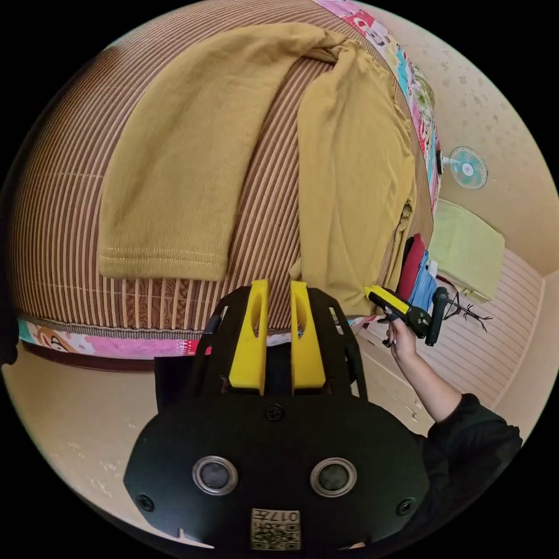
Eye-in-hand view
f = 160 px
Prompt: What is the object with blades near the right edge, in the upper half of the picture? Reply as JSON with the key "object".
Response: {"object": "electric fan"}

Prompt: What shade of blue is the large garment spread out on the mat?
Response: The garment isn't blue; it's a mustard yellow.

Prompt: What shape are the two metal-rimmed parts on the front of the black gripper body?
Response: Round, like circles

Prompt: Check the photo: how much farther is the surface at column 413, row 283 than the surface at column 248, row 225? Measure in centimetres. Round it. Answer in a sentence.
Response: The surface at column 413, row 283 is farther from the camera than the surface at column 248, row 225 by 42 centimeters.

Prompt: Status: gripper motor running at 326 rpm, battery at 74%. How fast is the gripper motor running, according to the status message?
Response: The gripper motor is running at 326 rpm.

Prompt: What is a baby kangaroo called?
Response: A joey

